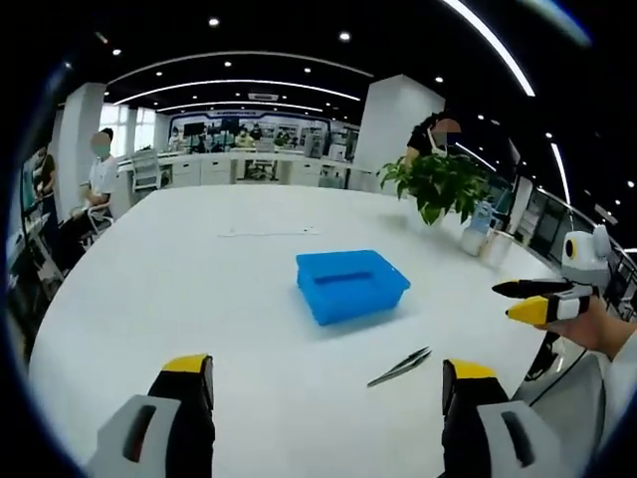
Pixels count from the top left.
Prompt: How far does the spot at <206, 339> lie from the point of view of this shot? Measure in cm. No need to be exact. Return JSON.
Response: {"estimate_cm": 24}

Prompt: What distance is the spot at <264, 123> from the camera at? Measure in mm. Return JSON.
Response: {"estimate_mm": 4436}

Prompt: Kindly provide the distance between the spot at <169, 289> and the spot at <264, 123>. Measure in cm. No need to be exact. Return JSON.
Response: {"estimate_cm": 558}

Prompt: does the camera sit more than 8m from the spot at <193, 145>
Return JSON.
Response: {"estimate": false}

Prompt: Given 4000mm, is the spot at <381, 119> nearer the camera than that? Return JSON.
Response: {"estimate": true}

